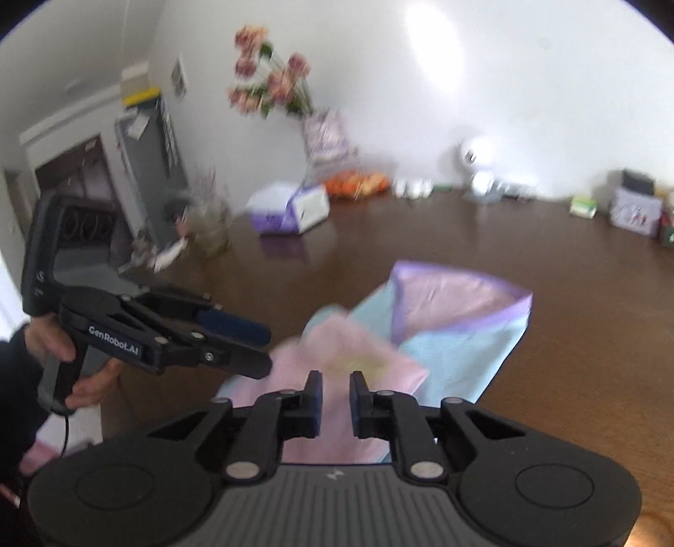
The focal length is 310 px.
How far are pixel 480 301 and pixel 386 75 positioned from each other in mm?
700

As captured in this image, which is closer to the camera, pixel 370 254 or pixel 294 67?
pixel 370 254

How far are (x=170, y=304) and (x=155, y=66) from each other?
3.382 m

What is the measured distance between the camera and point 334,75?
765 millimetres

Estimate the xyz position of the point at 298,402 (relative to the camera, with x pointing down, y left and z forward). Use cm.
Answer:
(3.3, 1.2, 10.4)

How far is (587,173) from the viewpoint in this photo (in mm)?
414

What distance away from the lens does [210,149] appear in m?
1.884

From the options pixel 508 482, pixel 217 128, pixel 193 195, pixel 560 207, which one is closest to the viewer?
pixel 508 482

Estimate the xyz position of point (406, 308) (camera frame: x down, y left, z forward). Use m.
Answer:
(0.002, -0.068, 0.290)

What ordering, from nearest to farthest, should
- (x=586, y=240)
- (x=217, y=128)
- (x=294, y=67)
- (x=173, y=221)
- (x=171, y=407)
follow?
(x=171, y=407), (x=586, y=240), (x=294, y=67), (x=217, y=128), (x=173, y=221)

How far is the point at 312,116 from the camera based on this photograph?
2.605 feet

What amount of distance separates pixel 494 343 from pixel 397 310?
0.325ft

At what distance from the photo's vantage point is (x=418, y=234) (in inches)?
18.04

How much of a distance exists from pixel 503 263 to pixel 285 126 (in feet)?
3.801

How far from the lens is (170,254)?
0.715 m

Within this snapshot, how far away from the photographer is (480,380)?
197 mm

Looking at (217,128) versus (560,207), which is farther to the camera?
(217,128)

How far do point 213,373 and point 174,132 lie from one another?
3068mm

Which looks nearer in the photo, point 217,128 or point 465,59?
point 465,59

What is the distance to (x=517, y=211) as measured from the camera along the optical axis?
47.0cm

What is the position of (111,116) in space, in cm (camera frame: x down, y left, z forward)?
(-268.0, 315.6, 296.4)

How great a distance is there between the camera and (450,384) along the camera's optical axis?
20.6cm

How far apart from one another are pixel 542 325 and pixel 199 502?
278mm
